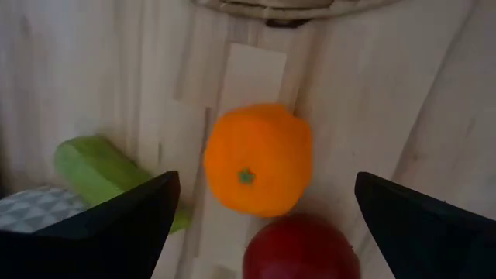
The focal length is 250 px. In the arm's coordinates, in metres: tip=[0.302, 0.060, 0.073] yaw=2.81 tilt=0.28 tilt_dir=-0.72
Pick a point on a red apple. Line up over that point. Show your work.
Red apple: at (298, 249)
Spot straight below the gripper: (281, 166)
Error right in the image ~ 0.012 m
Error up in the image ~ -0.055 m
Image right, in the arm's axes = (cos(yaw), sin(yaw)) = (cos(2.81), sin(2.81)) = (-0.946, 0.326)
Image up, in the arm's axes = (-sin(yaw), cos(yaw)) = (-0.326, -0.946)
Move = error right * image right + error up * image up = 0.012 * (-0.946, 0.326) + (-0.055) * (-0.326, -0.946) = (0.007, 0.056) m
Target = tip + move = (0.302, 0.060) + (0.007, 0.056) = (0.309, 0.116) m
Distance to move = sqrt(0.007**2 + 0.056**2) = 0.056 m
Lined up already (within 0.02 m)? 0.056 >= 0.02, so no
